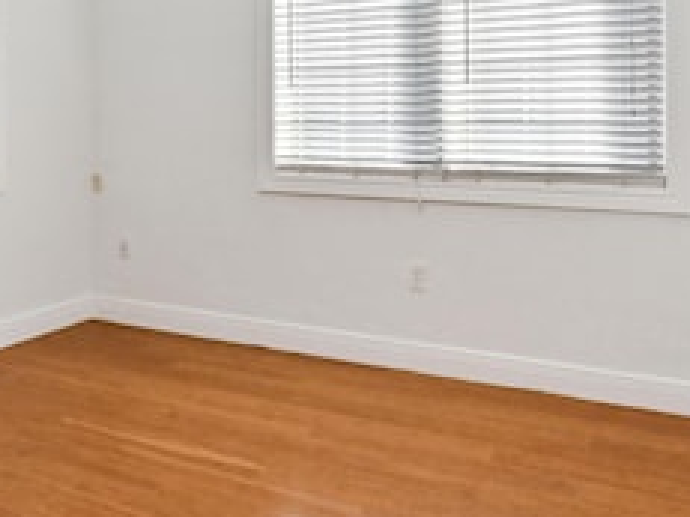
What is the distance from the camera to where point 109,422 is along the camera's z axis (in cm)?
325

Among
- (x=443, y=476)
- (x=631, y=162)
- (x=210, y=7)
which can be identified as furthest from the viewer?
(x=210, y=7)

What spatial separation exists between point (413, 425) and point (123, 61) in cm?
259

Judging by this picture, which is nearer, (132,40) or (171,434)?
(171,434)

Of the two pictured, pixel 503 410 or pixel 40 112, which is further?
pixel 40 112

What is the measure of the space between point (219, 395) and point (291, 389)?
1.05ft

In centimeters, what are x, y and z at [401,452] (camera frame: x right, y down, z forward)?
(18, 66, 310)

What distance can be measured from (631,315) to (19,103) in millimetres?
3120

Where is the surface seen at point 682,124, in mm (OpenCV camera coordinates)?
(1321, -557, 3371)

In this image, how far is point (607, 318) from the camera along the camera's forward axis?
362cm

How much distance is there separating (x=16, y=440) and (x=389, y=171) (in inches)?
79.5

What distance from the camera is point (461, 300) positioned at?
12.7 feet

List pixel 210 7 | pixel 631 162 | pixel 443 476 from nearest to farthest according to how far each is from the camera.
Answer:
pixel 443 476, pixel 631 162, pixel 210 7

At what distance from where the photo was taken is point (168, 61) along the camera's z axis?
14.4 ft

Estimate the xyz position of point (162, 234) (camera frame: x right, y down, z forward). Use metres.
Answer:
(-1.05, -0.15, 4.56)

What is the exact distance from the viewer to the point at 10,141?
4094 mm

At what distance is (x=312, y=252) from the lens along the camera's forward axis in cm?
419

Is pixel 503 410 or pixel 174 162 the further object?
pixel 174 162

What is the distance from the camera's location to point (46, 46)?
4243 mm

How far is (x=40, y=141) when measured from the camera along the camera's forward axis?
4.29 m

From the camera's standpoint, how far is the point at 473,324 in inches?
153

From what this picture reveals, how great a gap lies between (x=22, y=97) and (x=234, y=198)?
1.27m

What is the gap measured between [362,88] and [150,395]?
1741 mm
